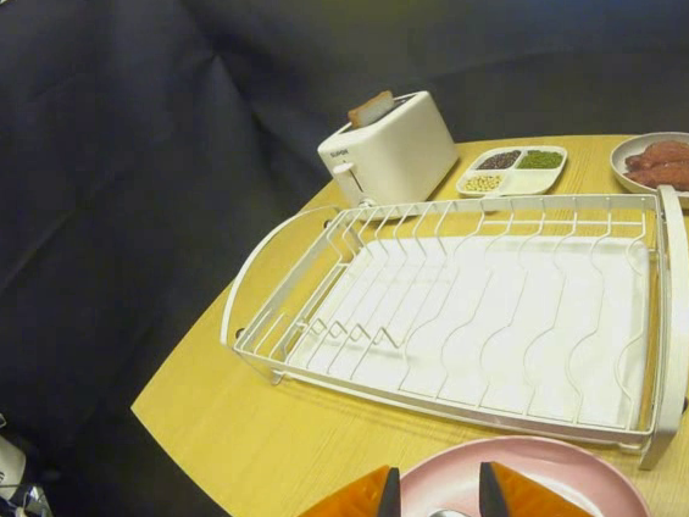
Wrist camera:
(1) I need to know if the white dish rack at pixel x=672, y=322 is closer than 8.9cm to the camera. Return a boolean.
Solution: false
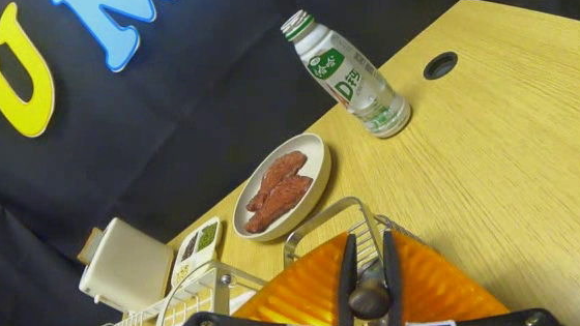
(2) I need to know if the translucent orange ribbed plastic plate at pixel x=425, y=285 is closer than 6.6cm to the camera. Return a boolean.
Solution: false
